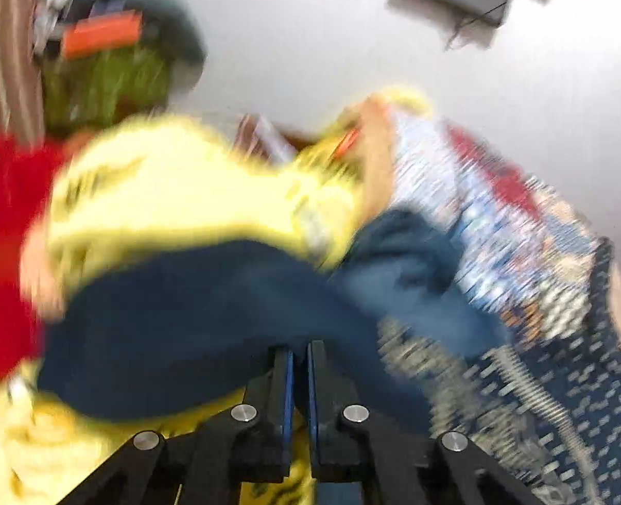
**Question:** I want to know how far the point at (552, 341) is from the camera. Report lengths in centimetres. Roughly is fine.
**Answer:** roughly 28 cm

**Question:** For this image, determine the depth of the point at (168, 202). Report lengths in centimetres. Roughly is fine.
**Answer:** roughly 20 cm

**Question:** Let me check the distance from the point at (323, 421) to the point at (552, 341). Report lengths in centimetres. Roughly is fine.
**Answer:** roughly 35 cm

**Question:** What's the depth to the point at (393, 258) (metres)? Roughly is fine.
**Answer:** roughly 0.29 m

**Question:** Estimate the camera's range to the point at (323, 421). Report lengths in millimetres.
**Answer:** roughly 75 mm

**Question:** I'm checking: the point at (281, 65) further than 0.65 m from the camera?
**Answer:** yes

